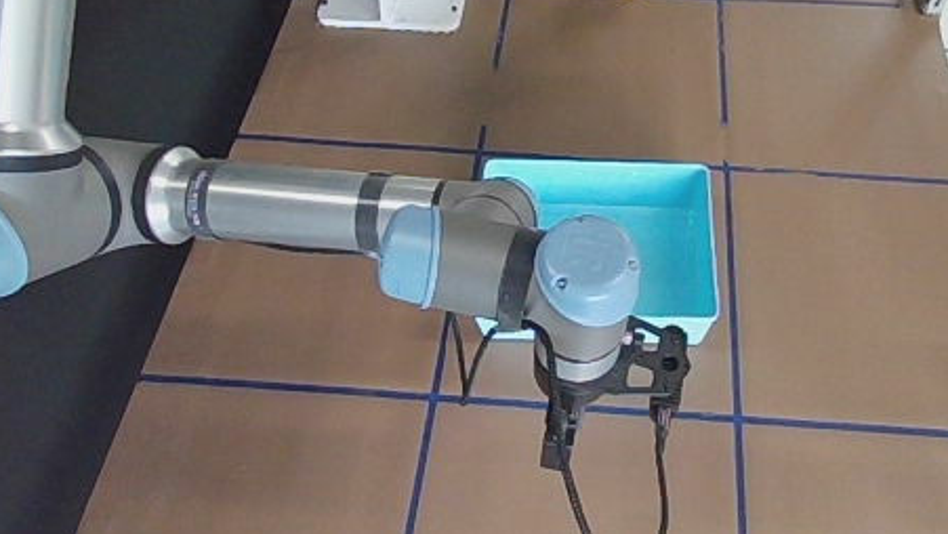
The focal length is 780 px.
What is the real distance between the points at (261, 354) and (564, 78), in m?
0.65
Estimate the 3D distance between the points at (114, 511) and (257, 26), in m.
0.93
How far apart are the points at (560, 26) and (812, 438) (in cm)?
82.0
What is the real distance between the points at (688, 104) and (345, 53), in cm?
61.3
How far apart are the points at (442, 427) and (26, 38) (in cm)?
64.1
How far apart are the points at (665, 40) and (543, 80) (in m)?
0.24
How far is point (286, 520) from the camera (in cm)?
93.7
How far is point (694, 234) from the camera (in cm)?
115.8
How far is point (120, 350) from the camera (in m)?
1.16
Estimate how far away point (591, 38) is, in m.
1.40
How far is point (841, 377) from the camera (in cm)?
103.9
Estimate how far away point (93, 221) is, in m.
0.67
